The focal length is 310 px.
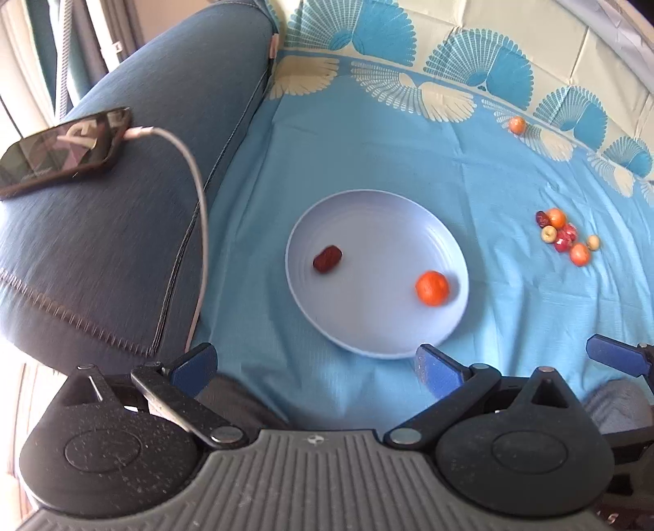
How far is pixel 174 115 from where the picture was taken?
0.250 m

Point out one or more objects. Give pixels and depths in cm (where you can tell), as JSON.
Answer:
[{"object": "blue cushion", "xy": [143, 184], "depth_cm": 21.2}, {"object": "phone", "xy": [61, 151]}]

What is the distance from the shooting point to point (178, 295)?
0.259 m

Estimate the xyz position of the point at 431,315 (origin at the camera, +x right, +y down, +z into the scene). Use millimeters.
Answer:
(119, 45, 303)

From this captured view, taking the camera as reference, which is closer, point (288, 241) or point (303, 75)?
point (288, 241)

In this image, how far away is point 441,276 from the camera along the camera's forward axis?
0.303 metres

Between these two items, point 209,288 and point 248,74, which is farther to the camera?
point 248,74

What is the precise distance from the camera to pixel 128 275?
19.8 centimetres

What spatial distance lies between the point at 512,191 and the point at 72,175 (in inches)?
22.40

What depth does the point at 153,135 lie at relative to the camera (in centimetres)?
21.7

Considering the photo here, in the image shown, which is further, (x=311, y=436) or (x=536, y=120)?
(x=536, y=120)

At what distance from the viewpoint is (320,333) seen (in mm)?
289

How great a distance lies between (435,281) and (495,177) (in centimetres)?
27.3

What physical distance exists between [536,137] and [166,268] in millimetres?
746

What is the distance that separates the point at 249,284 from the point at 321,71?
0.481m

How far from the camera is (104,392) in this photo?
0.068 m

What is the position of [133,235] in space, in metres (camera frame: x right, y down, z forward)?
(-0.143, -0.029, 0.203)

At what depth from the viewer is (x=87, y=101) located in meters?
0.215
